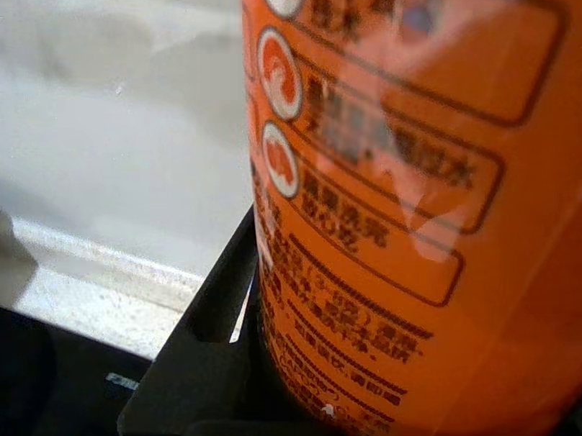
What's the camera depth reading for the spot at <144, 336>?
A) 22.9 cm B) 42.3 cm C) 6.7 cm D) 12.4 cm
B
What's the camera depth reading for the spot at <24, 373>?
A) 176.5 cm B) 66.3 cm C) 108.1 cm D) 40.6 cm
D
What's the camera depth reading for the spot at <33, 374>?
A) 113.4 cm B) 40.5 cm C) 67.8 cm D) 189.6 cm
B
What's the camera depth reading for the spot at <62, 406>?
A) 10.1 cm B) 38.4 cm C) 5.2 cm D) 19.7 cm
B
What's the camera depth reading for the spot at <81, 293>?
A) 45.7 cm B) 32.6 cm C) 64.1 cm
A
